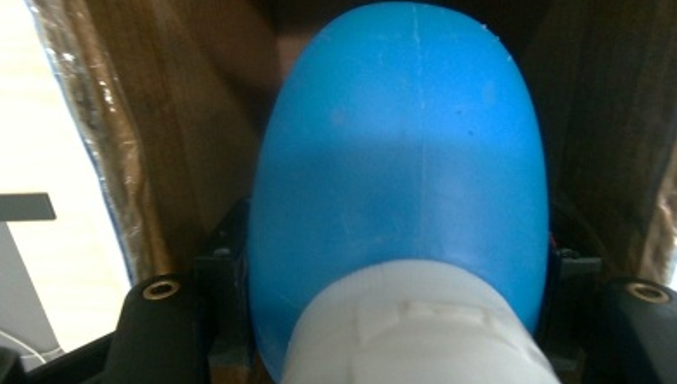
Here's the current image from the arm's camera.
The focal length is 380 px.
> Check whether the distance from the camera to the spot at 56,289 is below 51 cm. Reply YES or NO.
YES
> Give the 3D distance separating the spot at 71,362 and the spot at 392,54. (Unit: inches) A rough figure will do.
Close to 3 in.
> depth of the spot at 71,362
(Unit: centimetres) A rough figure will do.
7 cm, roughly.
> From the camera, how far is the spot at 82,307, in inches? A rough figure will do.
It's roughly 11 in from the lens.
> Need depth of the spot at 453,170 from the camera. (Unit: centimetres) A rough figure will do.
The spot at 453,170 sits about 6 cm away.
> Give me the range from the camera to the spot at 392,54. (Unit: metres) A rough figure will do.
Close to 0.06 m.
